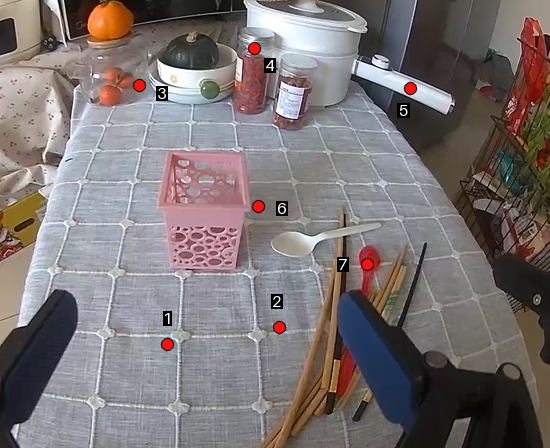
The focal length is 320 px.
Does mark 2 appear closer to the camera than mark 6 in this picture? Yep.
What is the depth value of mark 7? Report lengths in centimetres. 35.2 centimetres.
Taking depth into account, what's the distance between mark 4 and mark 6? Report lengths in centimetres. 25.2 centimetres.
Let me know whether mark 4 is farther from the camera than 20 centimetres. Yep.
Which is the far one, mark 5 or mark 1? Mark 5.
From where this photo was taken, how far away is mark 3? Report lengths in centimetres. 53.9 centimetres.
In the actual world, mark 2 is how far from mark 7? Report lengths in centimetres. 12.6 centimetres.
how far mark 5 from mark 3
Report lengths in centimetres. 51.6 centimetres.
